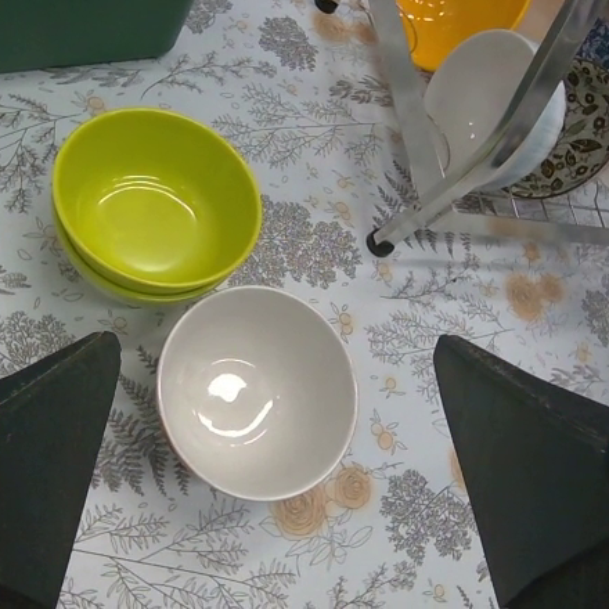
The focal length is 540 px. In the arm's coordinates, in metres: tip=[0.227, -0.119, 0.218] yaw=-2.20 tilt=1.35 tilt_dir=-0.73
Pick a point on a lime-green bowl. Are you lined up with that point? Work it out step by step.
Lime-green bowl: at (158, 201)
Spot straight below the gripper: (131, 447)
Offset right in the picture ~ -0.009 m (measured parallel to the ground, though from here the point appears right of the landing spot)
Offset up in the picture ~ 0.140 m
Picture right, in the arm's axes = (cos(yaw), sin(yaw)) = (cos(-2.20), sin(-2.20)) = (-0.589, -0.808)
Picture up, in the arm's axes = (-sin(yaw), cos(yaw)) = (0.808, -0.589)
Move = offset right * picture right + offset up * picture up = -0.009 * (-0.589, -0.808) + 0.140 * (0.808, -0.589) = (0.118, -0.075) m
New position = tip + move = (0.227, -0.119) + (0.118, -0.075) = (0.345, -0.194) m
Distance to move = sqrt(0.118**2 + (-0.075)**2) = 0.140 m
Lined up (within 0.02 m)? 0.140 >= 0.02, so no
